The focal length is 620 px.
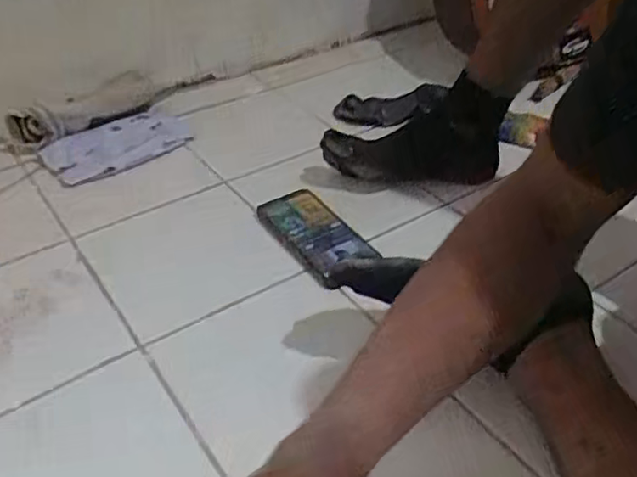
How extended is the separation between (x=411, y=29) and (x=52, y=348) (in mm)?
952

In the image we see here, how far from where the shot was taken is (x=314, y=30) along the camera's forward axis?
1179mm

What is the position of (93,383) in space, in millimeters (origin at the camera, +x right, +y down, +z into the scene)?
(-201, 129, 553)

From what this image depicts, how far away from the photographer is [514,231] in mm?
380

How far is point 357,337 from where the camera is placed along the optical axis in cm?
59.1

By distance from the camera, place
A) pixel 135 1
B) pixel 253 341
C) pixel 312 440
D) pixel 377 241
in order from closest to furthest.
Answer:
pixel 312 440 < pixel 253 341 < pixel 377 241 < pixel 135 1

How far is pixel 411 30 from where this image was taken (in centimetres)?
124.3

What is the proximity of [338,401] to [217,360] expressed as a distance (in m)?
0.26

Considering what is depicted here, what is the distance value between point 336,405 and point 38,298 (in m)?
0.41

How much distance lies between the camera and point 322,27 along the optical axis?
3.894 ft

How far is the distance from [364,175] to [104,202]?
328 millimetres

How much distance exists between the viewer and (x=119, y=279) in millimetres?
760

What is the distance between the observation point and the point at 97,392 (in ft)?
1.80

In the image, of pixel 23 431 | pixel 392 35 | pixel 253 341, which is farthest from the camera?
pixel 392 35

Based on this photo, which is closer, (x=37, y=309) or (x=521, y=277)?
(x=521, y=277)

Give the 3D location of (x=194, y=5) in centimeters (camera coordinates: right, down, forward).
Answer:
(-18.1, -34.2, 90.8)

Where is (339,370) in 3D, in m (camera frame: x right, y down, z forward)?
(0.019, 0.121, 0.569)

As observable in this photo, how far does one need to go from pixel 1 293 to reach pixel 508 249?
0.52 m

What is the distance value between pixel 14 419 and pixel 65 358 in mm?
65

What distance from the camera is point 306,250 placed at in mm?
689

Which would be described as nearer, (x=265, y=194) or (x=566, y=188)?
(x=566, y=188)

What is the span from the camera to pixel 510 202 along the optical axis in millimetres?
383

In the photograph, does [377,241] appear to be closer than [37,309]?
No
